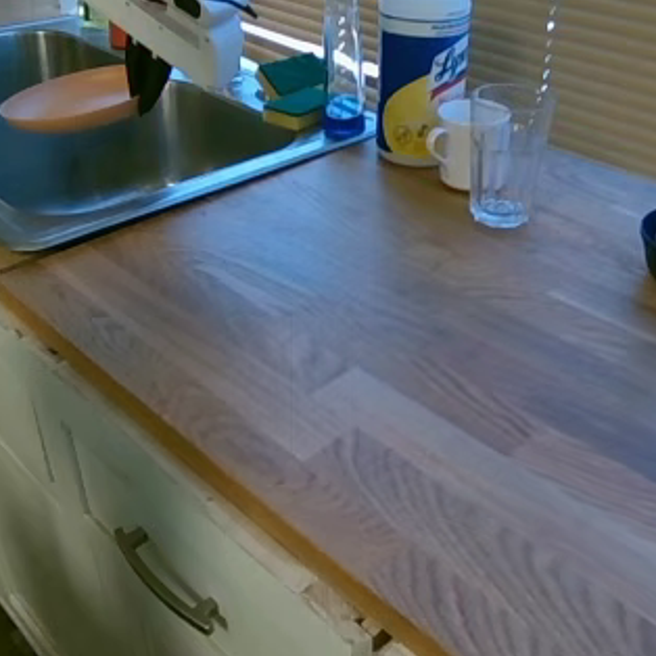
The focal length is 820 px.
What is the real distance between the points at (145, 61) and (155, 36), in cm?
4.6
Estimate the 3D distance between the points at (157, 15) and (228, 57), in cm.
8.5
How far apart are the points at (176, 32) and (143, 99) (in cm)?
11.6
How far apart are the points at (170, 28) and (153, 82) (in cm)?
8.5
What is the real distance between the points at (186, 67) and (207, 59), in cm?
3.6
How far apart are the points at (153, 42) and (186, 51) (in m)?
0.045
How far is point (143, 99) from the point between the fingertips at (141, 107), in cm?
2.7
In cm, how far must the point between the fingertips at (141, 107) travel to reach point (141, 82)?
4.4
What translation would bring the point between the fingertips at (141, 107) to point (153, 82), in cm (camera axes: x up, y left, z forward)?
1.7, -2.6, -4.5
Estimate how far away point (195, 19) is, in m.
0.770
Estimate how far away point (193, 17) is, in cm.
76.9
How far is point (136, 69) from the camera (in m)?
0.884
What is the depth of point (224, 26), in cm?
79.1
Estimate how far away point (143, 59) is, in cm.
87.0
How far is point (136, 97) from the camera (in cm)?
90.8
